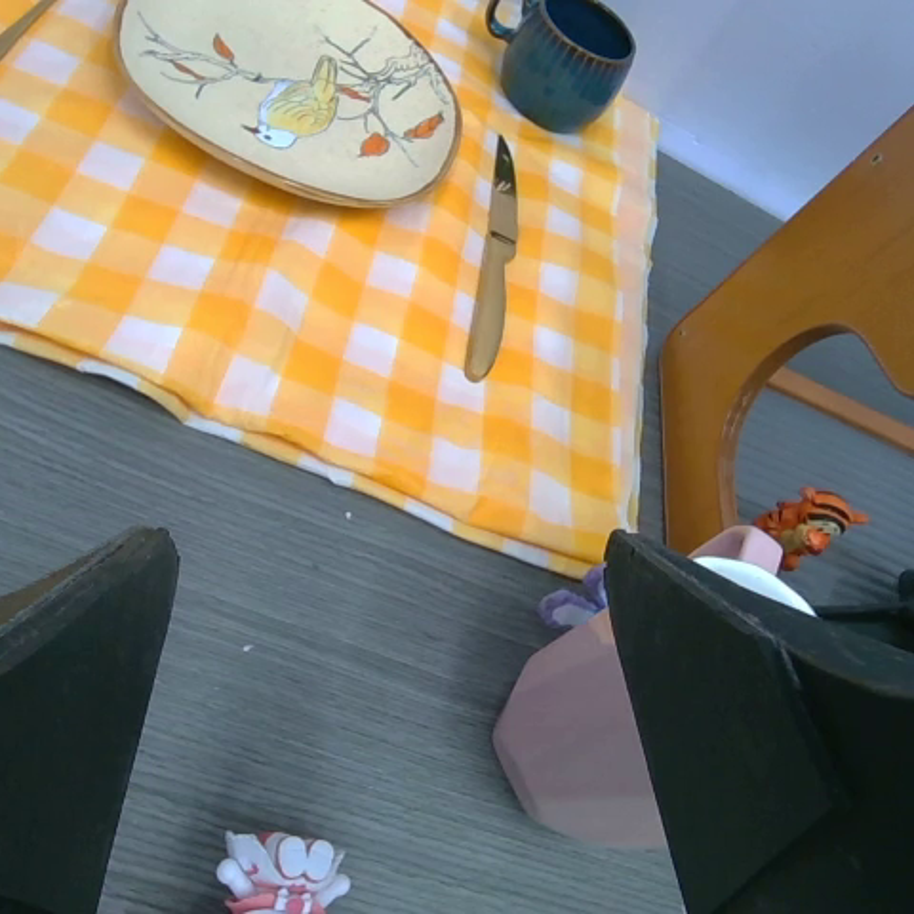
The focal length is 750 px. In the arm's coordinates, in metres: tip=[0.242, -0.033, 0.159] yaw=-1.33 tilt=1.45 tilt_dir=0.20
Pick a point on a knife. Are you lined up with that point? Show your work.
Knife: pixel (503, 210)
Spot straight below the gripper: (235, 718)
Error right in the image ≈ 0.125 m
Error up in the image ≈ 0.312 m
Image right, in the arm's axes = (cos(yaw), sin(yaw)) = (cos(-1.33), sin(-1.33)) = (0.238, -0.971)
Image up, in the arm's axes = (-sin(yaw), cos(yaw)) = (0.971, 0.238)
Move = error right * image right + error up * image up = 0.125 * (0.238, -0.971) + 0.312 * (0.971, 0.238) = (0.333, -0.047) m
Target = tip + move = (0.242, -0.033) + (0.333, -0.047) = (0.575, -0.080) m
Length of the move = sqrt(0.333^2 + (-0.047)^2) = 0.336 m
Lined up (within 0.02 m)? 0.336 >= 0.02, so no
